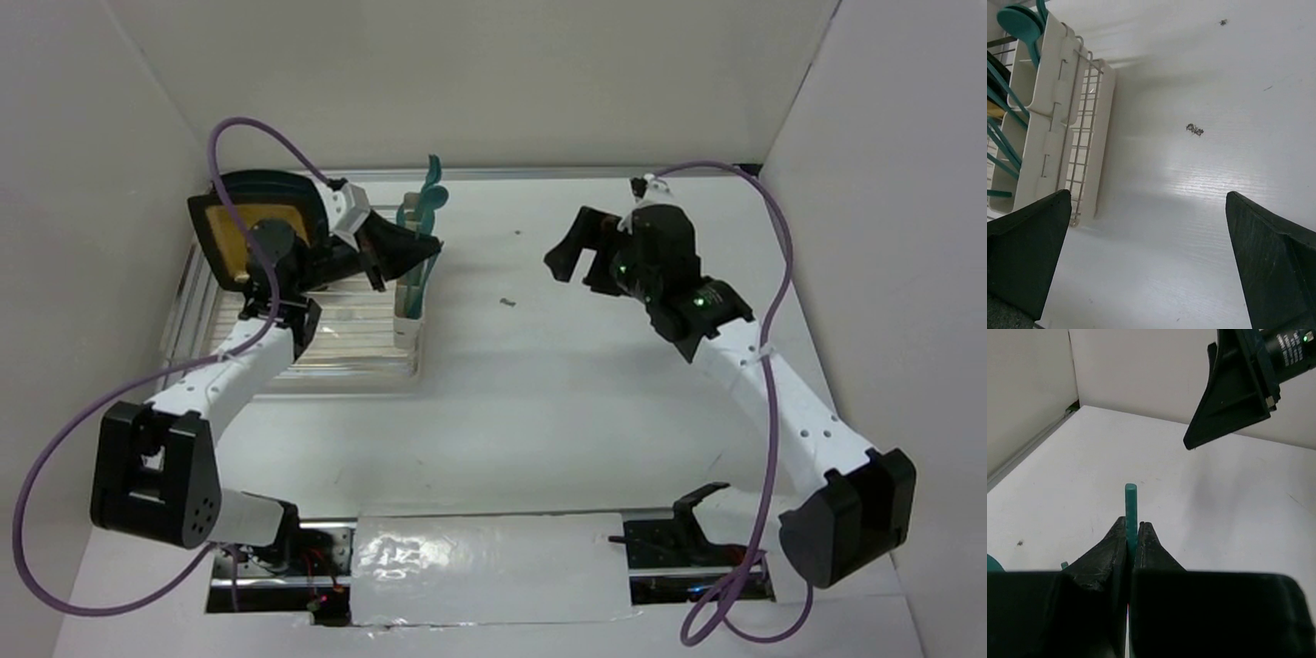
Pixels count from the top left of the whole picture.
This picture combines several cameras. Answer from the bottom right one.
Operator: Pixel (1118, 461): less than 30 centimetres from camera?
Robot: no
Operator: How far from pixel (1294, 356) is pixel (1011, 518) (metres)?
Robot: approx. 0.521 metres
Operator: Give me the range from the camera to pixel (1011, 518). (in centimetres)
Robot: approx. 54.3 centimetres
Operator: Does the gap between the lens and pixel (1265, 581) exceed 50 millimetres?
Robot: no
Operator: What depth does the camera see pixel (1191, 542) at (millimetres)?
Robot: approx. 522 millimetres
